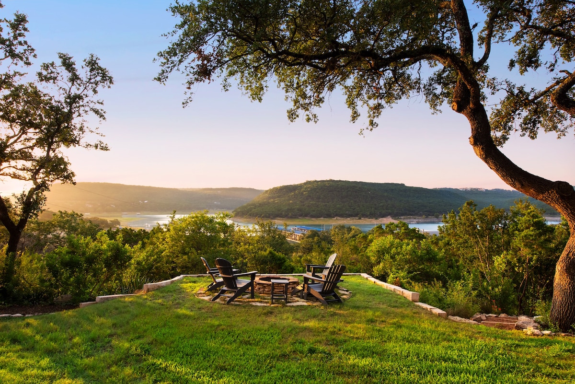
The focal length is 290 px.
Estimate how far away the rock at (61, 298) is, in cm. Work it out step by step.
Opposite edges: (54, 299), (71, 298)
Real size ≈ 37.5 cm
Size in pixels = sqrt((71 - 54)^2 + (299 - 298)^2) = 17 px
Depth = focal length * real size / size in pixels = 290 * 37.5 / 17 = 639.7 cm
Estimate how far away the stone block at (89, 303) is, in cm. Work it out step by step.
Opposite edges: (79, 306), (96, 301)
Real size ≈ 34.1 cm
Size in pixels = sqrt((96 - 79)^2 + (306 - 301)^2) = 18 px
Depth = focal length * real size / size in pixels = 290 * 34.1 / 18 = 549.4 cm
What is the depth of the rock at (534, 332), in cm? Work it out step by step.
Opposite edges: (523, 330), (543, 333)
Real size ≈ 32.5 cm
Size in pixels = sqrt((543 - 523)^2 + (333 - 330)^2) = 20 px
Depth = focal length * real size / size in pixels = 290 * 32.5 / 20 = 471.2 cm
